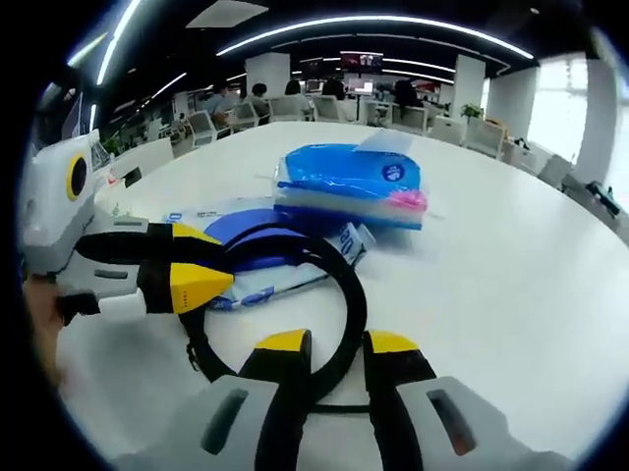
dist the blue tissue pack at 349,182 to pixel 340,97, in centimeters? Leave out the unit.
234
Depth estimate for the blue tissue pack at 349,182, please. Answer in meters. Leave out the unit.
0.18
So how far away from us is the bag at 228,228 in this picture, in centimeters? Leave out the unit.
19
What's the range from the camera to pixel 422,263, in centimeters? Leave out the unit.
18
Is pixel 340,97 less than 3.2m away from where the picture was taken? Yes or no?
yes
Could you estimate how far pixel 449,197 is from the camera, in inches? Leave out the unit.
11
